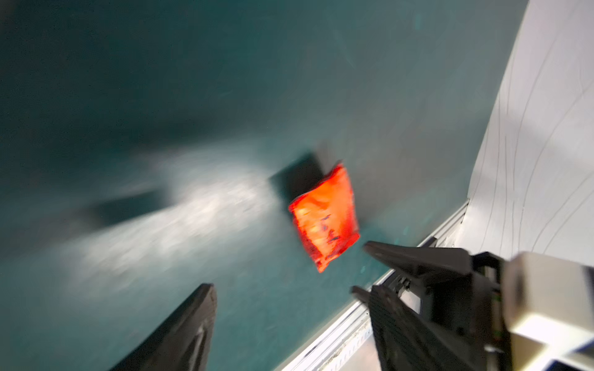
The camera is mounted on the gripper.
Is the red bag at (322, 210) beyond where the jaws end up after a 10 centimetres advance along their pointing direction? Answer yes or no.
No
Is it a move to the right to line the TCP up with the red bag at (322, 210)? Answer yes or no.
Yes
